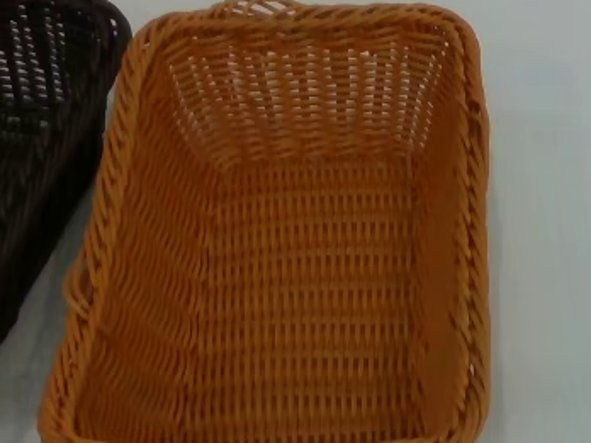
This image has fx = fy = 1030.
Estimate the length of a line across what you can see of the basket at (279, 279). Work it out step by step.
Real size ~ 19.9 cm
Edge pixels: (84, 246), (486, 246)
Size in the image = 486 - 84 = 402 px
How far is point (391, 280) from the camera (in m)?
0.585
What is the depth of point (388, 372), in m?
0.550
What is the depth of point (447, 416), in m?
0.450
